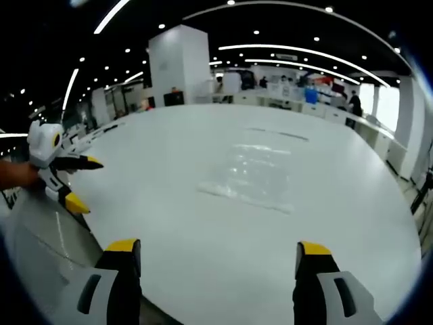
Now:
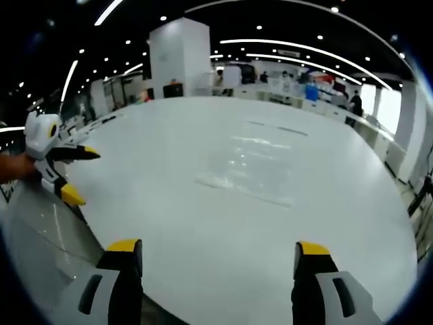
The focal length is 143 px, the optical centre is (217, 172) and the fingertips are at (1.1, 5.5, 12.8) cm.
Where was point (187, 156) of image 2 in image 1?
[188, 165]
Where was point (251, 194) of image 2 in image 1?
[252, 202]
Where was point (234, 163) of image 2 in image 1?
[236, 171]
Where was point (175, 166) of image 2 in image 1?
[177, 175]
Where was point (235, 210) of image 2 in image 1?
[237, 218]
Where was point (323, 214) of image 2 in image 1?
[323, 218]
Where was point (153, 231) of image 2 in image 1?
[153, 237]
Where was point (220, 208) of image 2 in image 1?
[222, 217]
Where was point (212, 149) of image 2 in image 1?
[213, 157]
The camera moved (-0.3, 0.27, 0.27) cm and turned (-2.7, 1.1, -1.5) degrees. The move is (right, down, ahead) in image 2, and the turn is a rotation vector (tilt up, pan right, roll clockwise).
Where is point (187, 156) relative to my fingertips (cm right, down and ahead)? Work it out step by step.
In image 1: (188, 165)
Lens distortion: small
Corrected for the turn = (188, 165) rotated by (2.7, -1.1, 1.5) degrees = (185, 157)
Shift in x = 185 - 187 = -2 px, too small to triangulate
Depth: about 32.5 cm
Right of the camera: about -7.0 cm
Down from the camera: about -3.6 cm
From the fingertips = (right, down, depth) - fingertips = (-7.0, -3.6, 32.5) - (1.1, 5.5, 12.8) = (-8.1, -9.1, 19.7) cm
Would closing now pinch that exact spot? no
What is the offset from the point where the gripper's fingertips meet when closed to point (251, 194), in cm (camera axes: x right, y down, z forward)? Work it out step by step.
In image 1: (252, 202)
Lens distortion: small
Corrected for the turn = (252, 202) rotated by (2.7, -1.1, 1.5) degrees = (248, 196)
Shift in x = 248 - 251 = -3 px, too small to triangulate
Depth: about 22.8 cm
Right of the camera: about 5.6 cm
Down from the camera: about 3.6 cm
From the fingertips = (right, down, depth) - fingertips = (5.6, 3.6, 22.8) - (1.1, 5.5, 12.8) = (4.5, -1.9, 10.0) cm
Would closing now pinch that exact spot? no
